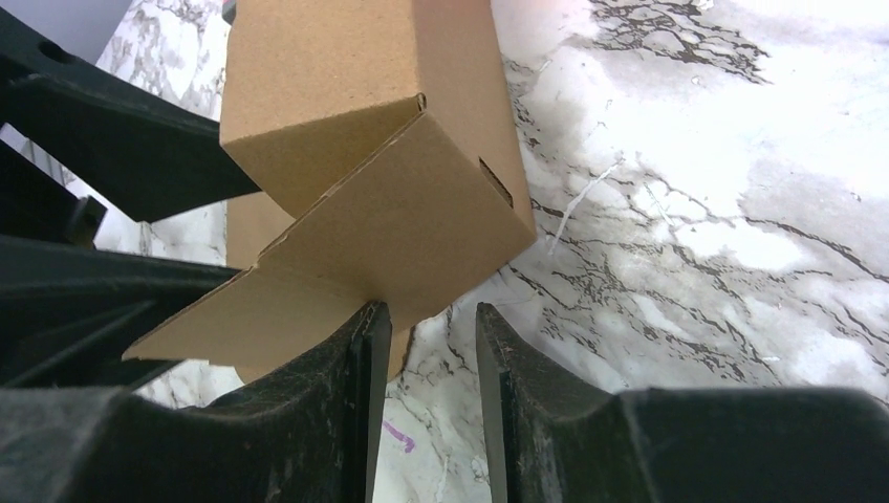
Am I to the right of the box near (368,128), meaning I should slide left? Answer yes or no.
yes
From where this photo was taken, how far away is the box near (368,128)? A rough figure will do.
4 in
